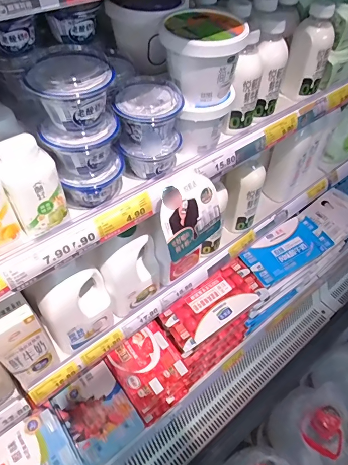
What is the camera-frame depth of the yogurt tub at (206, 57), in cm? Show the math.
Edge pixels: (205, 8), (205, 107)
Actual span parallel to the image plane ≈ 13.8 cm
Span in the image = 107 - 8 = 99 px
Focal length ≈ 360 px
Distance = focal length · actual span / span in the image = 360 · 13.8 / 99 = 50.2 cm
